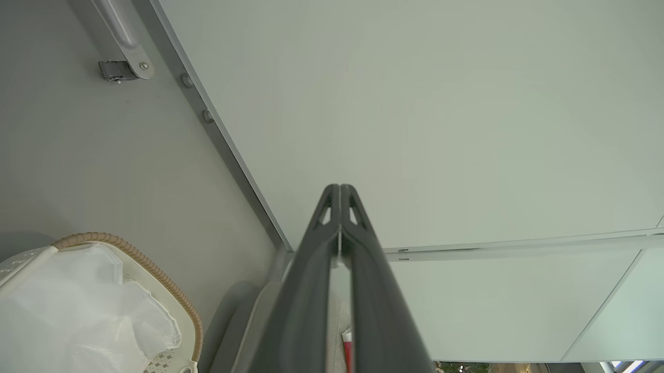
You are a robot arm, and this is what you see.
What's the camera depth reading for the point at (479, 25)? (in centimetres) 45.7 cm
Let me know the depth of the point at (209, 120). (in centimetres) 71.9 cm
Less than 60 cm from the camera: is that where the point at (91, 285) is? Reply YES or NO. YES
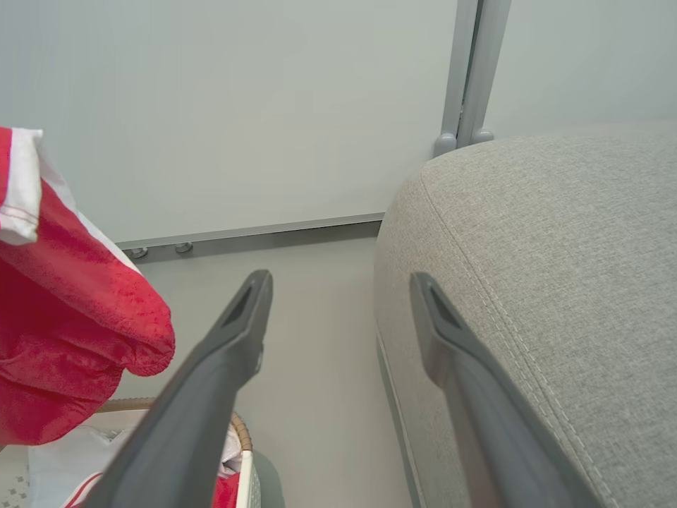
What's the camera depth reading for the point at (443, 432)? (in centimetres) 24.3 cm
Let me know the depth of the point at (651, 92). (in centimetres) 62.8 cm
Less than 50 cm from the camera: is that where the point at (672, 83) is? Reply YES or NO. NO
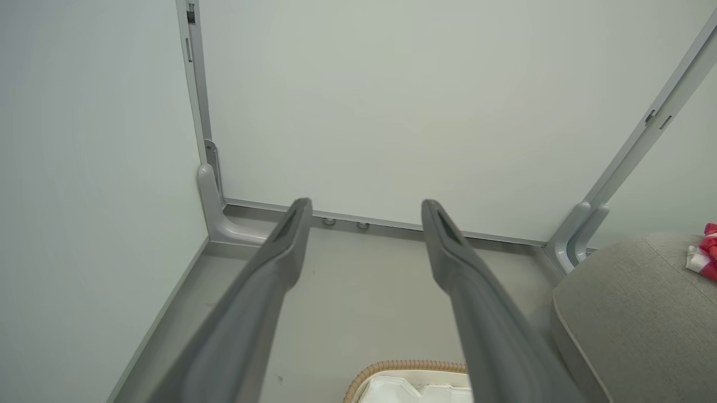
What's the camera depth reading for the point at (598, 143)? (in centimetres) 63.8 cm
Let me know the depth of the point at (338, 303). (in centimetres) 62.1 cm
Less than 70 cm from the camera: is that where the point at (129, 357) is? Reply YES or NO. YES
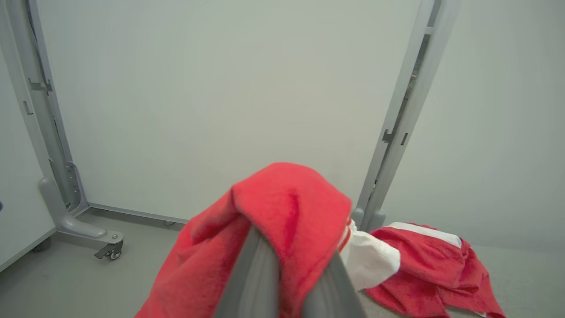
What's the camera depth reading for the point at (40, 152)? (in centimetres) 57.3 cm
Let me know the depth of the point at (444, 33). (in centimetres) 50.1 cm
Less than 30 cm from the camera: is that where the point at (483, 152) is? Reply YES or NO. NO
